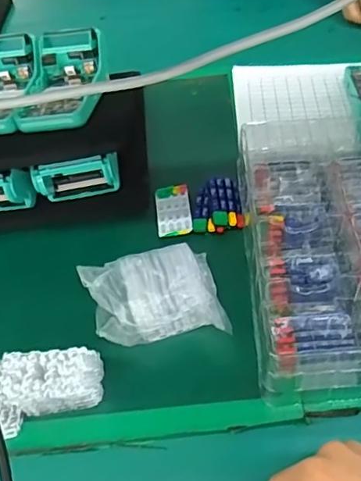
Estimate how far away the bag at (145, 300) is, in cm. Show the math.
Edges: (95, 315), (216, 288)
Physical size ≈ 11.4 cm
Size in pixels = √((216 - 95)² + (315 - 288)²) = 124 px
Focal length ≈ 500 px
Distance from the camera = focal length · physical size / size in pixels = 500 · 11.4 / 124 = 46.0 cm
